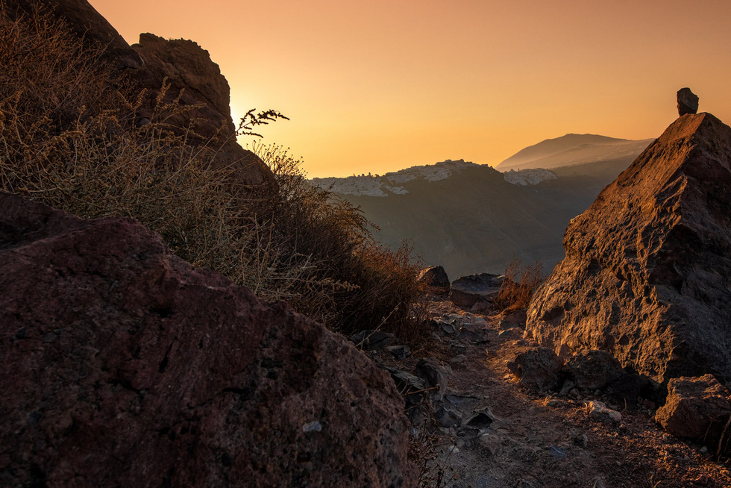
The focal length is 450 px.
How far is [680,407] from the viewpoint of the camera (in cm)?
319

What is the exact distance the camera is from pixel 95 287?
4.47 feet

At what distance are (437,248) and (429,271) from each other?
30.7m

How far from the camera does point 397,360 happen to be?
14.9 feet

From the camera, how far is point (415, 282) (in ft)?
20.0

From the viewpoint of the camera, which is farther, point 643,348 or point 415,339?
point 415,339

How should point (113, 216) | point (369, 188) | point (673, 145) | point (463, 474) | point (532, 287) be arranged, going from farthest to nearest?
point (369, 188) → point (532, 287) → point (673, 145) → point (463, 474) → point (113, 216)

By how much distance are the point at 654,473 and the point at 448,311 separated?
4.92m

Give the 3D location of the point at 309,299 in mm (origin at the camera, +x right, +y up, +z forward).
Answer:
(-415, -451, 3808)

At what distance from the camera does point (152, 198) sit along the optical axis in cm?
277

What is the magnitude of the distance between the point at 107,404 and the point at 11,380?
0.20 meters

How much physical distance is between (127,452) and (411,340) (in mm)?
4358

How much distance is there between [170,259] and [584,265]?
4.90 m

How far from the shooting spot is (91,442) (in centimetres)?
112

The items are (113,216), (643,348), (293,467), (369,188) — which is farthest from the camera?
(369,188)

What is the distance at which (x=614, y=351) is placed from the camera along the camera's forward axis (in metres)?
4.36

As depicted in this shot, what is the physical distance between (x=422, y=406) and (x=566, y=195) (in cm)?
5748

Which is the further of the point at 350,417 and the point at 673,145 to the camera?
the point at 673,145

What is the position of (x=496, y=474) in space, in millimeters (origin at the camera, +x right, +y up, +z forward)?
(933, -1598, 3086)

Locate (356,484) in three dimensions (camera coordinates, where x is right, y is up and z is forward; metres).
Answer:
(-0.01, -0.64, 1.25)

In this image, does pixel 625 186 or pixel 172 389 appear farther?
pixel 625 186

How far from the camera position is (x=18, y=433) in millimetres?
1083

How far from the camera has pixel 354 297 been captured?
488 cm
